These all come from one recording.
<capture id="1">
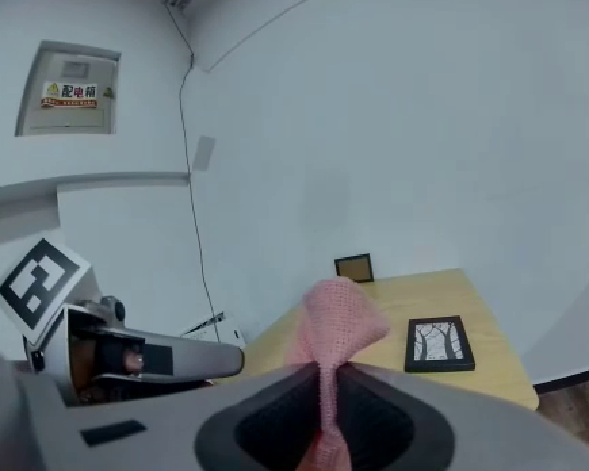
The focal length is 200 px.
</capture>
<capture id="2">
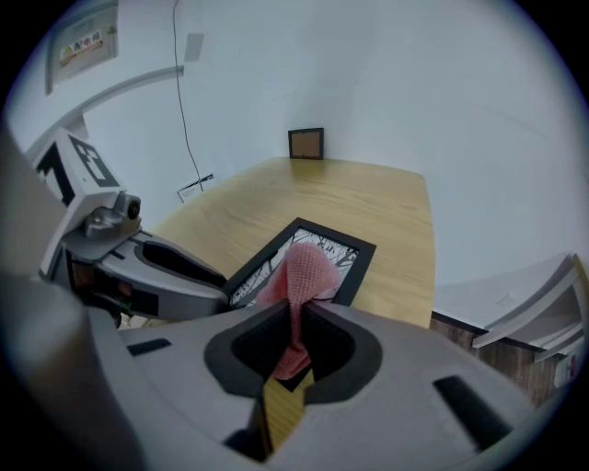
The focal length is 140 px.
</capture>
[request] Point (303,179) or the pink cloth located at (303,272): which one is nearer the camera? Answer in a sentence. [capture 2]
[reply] The pink cloth located at (303,272) is nearer the lens.
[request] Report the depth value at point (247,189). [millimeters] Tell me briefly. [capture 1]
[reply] Roughly 1026 millimeters from the viewpoint.
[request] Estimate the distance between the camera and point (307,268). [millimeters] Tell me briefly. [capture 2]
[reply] About 109 millimeters.
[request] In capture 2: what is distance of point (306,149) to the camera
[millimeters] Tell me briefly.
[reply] Looks like 474 millimeters.
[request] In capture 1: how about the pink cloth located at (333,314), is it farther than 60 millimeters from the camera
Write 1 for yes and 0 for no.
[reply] 1
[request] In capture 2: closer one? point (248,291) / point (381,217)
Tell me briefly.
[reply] Point (248,291), it seems.
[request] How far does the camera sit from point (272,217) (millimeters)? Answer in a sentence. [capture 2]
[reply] Its depth is about 236 millimeters.
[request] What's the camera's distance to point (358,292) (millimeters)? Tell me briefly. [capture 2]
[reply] About 123 millimeters.
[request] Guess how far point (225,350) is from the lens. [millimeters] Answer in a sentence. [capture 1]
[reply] I'd say 128 millimeters.
